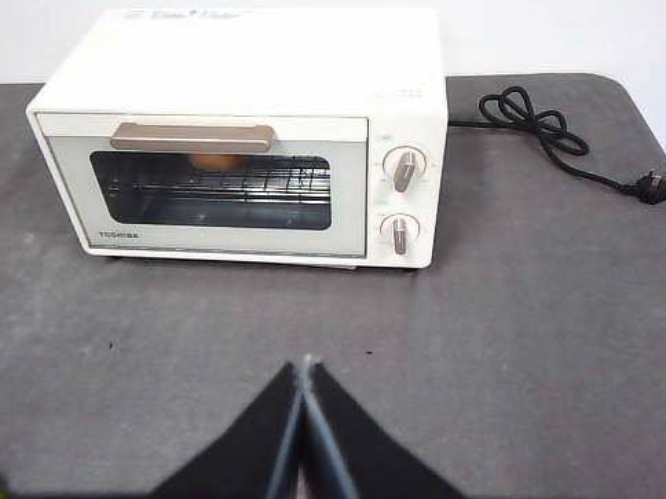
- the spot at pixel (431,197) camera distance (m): 0.562
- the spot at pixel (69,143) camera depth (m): 0.549
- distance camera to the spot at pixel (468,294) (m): 0.637
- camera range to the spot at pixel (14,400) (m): 0.544
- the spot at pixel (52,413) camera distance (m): 0.535
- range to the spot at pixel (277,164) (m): 0.571
